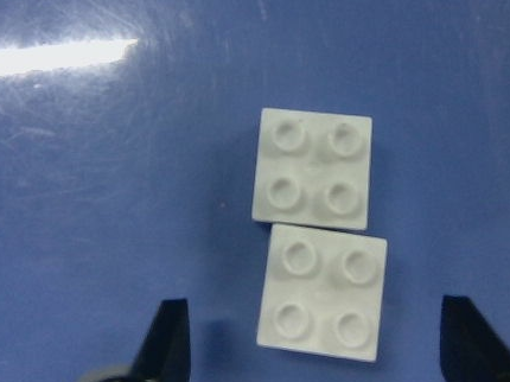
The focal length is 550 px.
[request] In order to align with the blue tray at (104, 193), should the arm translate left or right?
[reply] Left.
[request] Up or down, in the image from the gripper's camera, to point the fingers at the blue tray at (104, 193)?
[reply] Up.
